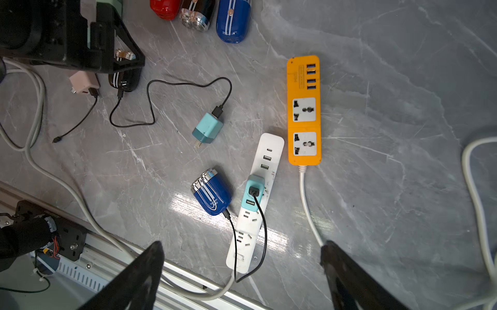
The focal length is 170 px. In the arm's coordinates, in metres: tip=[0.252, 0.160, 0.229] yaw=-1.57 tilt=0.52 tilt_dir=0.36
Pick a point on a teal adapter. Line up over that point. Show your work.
Teal adapter: at (254, 186)
Going straight down, the gripper lands at: (266, 187)
Offset right in the picture ≈ -0.014 m
Offset up in the picture ≈ 0.008 m
Picture right, in the arm's axes = (cos(yaw), sin(yaw)) = (cos(-1.57), sin(-1.57)) = (0.001, -1.000)
Picture up, in the arm's axes = (-sin(yaw), cos(yaw)) = (1.000, 0.001)
Move = offset right × picture right + offset up × picture up = -0.014 × (0.001, -1.000) + 0.008 × (1.000, 0.001) = (0.008, 0.014) m
Goal = tip + move = (0.252, 0.160) + (0.008, 0.014) = (0.260, 0.174) m
Length of the move = √(0.008² + 0.014²) = 0.016 m
Lined up to begin with (within 0.02 m)? 0.016 < 0.02, so yes
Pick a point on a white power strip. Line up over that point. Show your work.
White power strip: at (271, 143)
Going straight down, the gripper lands at: (266, 187)
Offset right in the picture ≈ 0.007 m
Offset up in the picture ≈ 0.067 m
Picture right, in the arm's axes = (cos(yaw), sin(yaw)) = (cos(-1.57), sin(-1.57)) = (0.001, -1.000)
Picture up, in the arm's axes = (-sin(yaw), cos(yaw)) = (1.000, 0.001)
Move = offset right × picture right + offset up × picture up = 0.007 × (0.001, -1.000) + 0.067 × (1.000, 0.001) = (0.067, -0.007) m
Goal = tip + move = (0.252, 0.160) + (0.067, -0.007) = (0.319, 0.153) m
Length of the move = √(0.067² + (-0.007)²) = 0.067 m
Lined up to begin with (within 0.02 m)? 0.067 ≥ 0.02, so no
